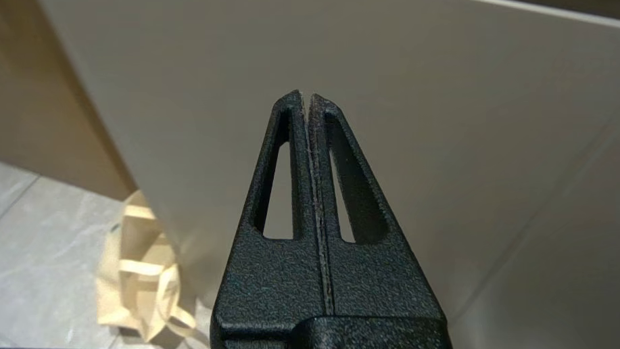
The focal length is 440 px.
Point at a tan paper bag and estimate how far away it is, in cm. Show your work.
Position in the image: (142, 272)
Opposite edges: (97, 297), (177, 263)
Size in pixels = √((177 − 97)² + (297 − 263)²) = 87 px
Physical size ≈ 17.2 cm
Depth = focal length × physical size / size in pixels = 440 × 17.2 / 87 = 87.0 cm
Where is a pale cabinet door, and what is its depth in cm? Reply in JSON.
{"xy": [378, 95], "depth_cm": 36.9}
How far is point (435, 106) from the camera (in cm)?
34.9
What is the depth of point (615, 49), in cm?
25.4
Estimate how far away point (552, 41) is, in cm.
26.8
